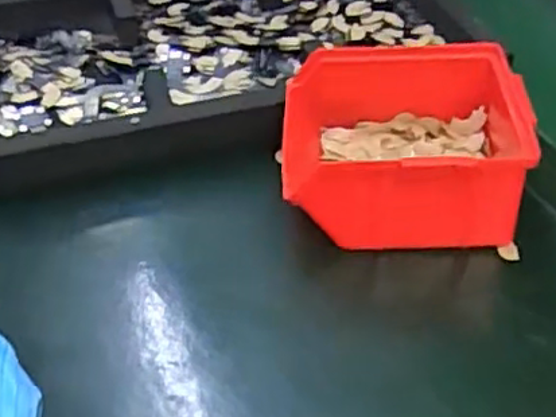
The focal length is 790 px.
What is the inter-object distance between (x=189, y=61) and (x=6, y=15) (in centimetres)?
15.9

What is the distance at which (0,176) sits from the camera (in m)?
0.48

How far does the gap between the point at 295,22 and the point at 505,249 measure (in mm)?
263

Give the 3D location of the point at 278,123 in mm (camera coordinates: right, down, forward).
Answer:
(0, -55, 511)

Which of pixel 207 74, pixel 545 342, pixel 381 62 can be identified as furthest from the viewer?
pixel 207 74

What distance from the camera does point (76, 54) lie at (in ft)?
1.96

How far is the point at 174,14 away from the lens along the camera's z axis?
634 mm

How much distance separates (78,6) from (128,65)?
0.319 ft

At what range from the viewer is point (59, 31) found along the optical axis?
62.2 centimetres

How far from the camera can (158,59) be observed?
593 mm

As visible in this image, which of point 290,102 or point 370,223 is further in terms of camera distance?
point 290,102

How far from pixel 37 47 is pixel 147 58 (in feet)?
0.28

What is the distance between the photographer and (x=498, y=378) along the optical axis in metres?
0.38

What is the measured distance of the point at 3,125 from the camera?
1.737 ft

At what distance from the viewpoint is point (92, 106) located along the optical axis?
55.2 cm

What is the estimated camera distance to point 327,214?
426 millimetres

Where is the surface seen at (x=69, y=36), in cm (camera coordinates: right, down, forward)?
(-16.0, -13.2, 62.2)

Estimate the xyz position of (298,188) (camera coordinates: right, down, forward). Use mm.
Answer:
(11, -10, 419)

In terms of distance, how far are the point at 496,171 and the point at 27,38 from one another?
395mm

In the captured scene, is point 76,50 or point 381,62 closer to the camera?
point 381,62

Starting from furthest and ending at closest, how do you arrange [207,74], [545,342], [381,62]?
[207,74] → [381,62] → [545,342]

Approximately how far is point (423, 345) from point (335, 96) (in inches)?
6.88

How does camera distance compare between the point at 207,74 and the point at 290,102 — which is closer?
the point at 290,102
